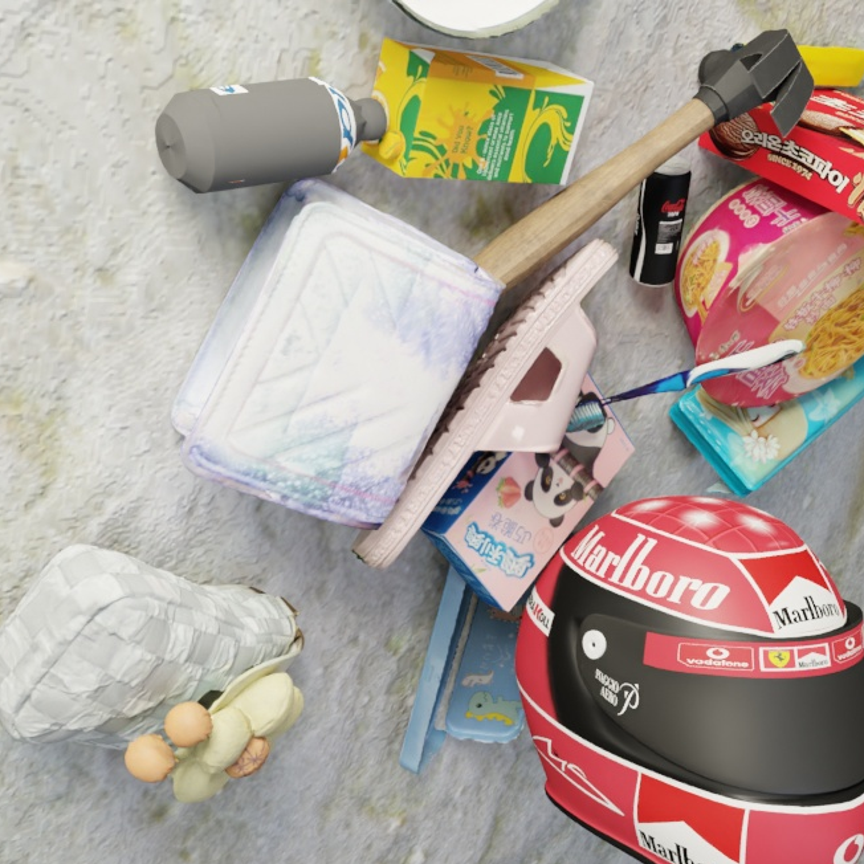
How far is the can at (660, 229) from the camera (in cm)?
79.7
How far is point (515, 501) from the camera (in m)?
0.800
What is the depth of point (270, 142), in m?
0.548
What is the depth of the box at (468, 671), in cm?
91.2
